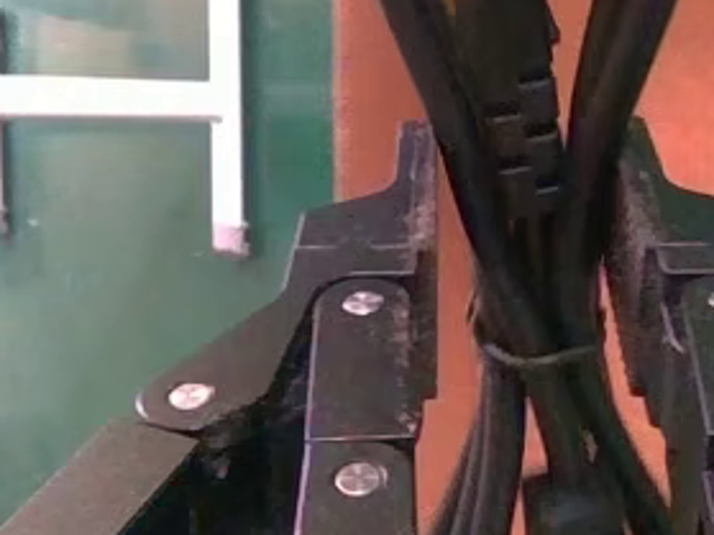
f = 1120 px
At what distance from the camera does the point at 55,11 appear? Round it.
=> approximately 2.07 m
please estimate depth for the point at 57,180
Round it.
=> approximately 2.15 m
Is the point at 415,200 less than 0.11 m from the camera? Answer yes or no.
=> no
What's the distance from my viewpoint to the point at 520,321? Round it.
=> approximately 0.15 m
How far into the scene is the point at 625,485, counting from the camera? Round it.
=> approximately 0.16 m
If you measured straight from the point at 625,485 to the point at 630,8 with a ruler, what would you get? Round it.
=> approximately 0.07 m
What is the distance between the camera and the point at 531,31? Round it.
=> approximately 0.14 m
